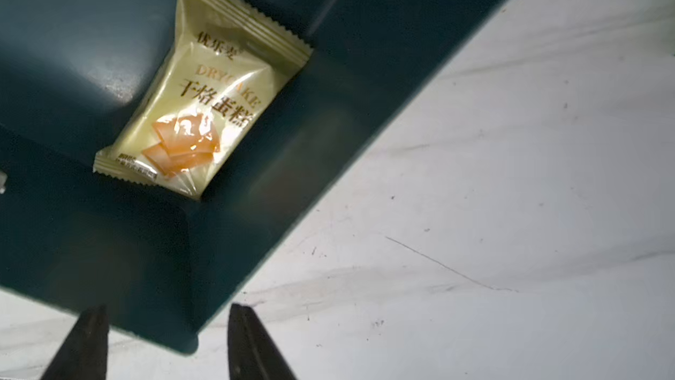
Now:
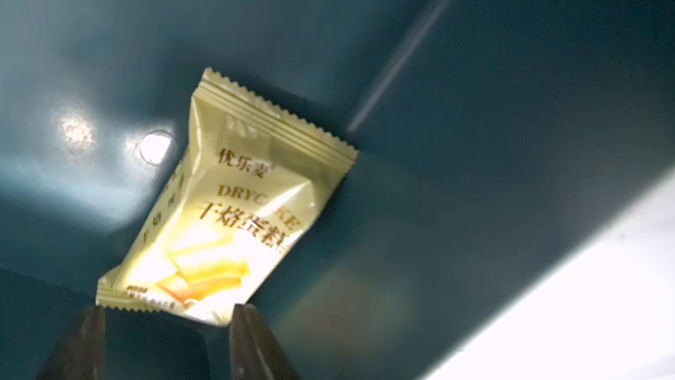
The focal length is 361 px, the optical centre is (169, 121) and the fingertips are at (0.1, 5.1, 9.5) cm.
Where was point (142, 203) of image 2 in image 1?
[138, 87]
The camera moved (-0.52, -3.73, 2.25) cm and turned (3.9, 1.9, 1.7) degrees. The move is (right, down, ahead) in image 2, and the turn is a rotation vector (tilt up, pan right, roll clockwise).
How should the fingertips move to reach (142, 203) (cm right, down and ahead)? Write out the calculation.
Same point in image 1: (138, 87)
Lens distortion: small, but non-square pixels can throw off triangulation
Depth by eye: about 12.6 cm
Right of the camera: about -0.9 cm
Down from the camera: about 2.7 cm
Offset = (right, down, depth) - fingertips = (-0.9, 2.7, 12.6) - (0.1, 5.1, 9.5) = (-1.0, -2.4, 3.1) cm
Between the fingers? no
